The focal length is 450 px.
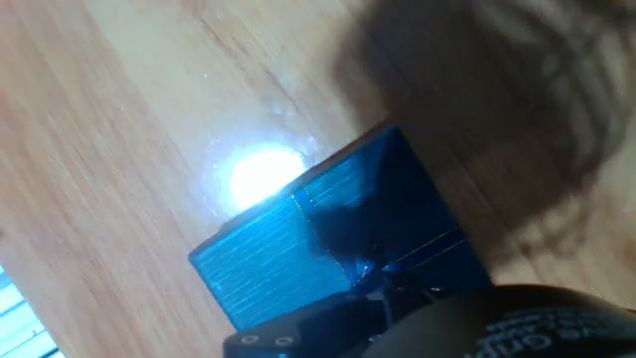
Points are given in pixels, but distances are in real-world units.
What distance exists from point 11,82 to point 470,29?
0.34m

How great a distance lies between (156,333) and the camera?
13.71 inches

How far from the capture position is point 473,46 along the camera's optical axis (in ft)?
1.07

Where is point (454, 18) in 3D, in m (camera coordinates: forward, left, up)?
(0.326, -0.094, 0.117)

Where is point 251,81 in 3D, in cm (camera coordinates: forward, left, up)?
(33.4, 5.4, 7.4)

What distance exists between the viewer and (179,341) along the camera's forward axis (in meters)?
0.35

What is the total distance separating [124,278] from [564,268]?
1.089 feet

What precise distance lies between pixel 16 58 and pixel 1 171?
86 millimetres

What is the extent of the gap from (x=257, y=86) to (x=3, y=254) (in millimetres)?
235

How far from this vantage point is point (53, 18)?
33.5cm

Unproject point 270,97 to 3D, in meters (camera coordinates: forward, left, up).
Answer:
(0.334, 0.040, 0.062)

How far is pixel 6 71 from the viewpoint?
0.34 metres

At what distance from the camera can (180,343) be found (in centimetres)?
35.0

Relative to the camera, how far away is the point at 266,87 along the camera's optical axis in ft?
1.09

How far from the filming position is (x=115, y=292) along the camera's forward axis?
1.139 feet

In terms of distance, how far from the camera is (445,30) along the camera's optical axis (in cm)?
32.7
